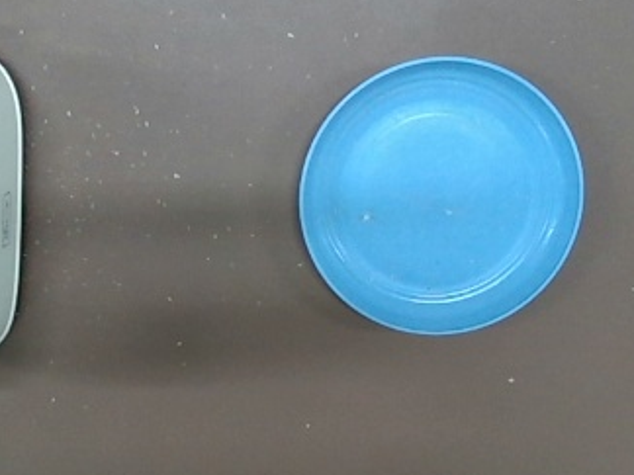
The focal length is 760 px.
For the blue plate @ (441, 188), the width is 20 cm.
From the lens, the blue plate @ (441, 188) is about 55 cm away.
